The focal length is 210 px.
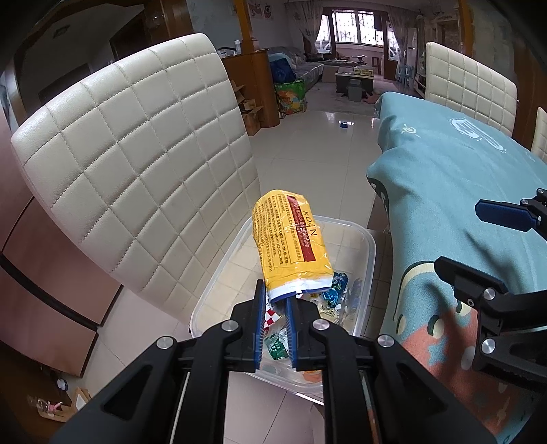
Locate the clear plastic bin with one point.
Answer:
(368, 263)

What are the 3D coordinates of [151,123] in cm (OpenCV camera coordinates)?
(-18.0, -16.0, 24.2)

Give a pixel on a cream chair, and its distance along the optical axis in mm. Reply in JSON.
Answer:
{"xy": [137, 164], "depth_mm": 240}

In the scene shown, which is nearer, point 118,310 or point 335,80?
point 118,310

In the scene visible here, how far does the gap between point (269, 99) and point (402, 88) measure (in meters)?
3.491

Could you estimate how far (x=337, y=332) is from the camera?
7.3cm

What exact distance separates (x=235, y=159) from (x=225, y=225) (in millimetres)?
147

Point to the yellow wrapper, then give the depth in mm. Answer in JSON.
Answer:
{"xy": [292, 239], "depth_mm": 119}

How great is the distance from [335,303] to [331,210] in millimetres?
900

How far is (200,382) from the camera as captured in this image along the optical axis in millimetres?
47

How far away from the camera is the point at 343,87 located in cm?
246.7

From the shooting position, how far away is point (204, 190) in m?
0.373

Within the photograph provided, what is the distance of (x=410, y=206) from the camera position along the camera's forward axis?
0.537 ft

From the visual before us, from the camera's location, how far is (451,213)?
138 millimetres

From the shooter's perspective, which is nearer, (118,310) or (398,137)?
(398,137)

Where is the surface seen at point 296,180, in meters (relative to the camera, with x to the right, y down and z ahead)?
(0.157, -0.353, 1.405)

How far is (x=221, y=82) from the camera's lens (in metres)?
0.316

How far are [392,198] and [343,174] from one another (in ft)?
4.199

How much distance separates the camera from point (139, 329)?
2.807ft
